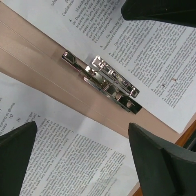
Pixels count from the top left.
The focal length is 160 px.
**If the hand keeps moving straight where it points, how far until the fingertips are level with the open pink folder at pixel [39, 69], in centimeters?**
5.7 centimeters.

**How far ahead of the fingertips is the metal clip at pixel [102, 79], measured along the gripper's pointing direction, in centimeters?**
6.4 centimeters.

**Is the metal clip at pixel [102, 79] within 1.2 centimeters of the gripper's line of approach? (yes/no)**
No.

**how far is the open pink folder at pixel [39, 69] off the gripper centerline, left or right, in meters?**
Left by 0.046 meters.

